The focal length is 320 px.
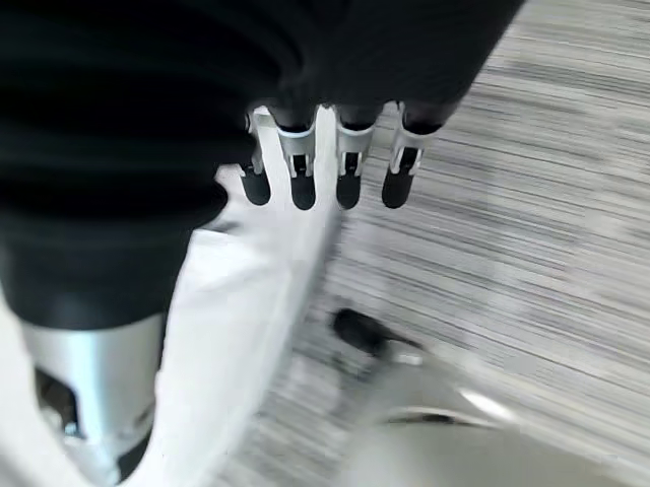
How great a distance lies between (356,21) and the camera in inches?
2.65

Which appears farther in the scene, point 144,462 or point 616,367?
point 616,367

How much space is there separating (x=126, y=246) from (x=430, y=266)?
615mm

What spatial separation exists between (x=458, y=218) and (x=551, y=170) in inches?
6.95

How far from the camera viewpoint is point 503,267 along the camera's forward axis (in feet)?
1.916

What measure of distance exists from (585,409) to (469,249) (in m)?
0.333

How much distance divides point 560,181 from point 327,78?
2.185 feet

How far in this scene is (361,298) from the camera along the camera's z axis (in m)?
0.635

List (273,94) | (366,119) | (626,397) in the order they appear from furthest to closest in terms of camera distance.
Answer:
1. (626,397)
2. (366,119)
3. (273,94)

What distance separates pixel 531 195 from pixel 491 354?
0.297 metres

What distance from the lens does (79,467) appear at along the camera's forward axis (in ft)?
0.264

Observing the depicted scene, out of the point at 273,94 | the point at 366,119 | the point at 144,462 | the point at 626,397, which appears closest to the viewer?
the point at 273,94

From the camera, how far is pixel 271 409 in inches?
26.13

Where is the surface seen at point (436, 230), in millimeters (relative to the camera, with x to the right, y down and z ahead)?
(240, -53, 609)

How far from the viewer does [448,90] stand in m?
0.092

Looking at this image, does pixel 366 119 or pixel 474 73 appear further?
pixel 366 119

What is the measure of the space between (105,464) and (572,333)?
27.63 inches

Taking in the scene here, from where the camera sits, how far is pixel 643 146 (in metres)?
0.544

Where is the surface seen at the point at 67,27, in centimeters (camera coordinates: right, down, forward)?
(-2.9, -2.8, 3.8)

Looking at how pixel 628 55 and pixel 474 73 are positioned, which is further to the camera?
pixel 628 55

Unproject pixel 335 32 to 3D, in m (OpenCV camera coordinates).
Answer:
(0.006, -0.048, 0.069)

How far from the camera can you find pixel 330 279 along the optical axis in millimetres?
649

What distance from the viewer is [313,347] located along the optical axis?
64.8 cm
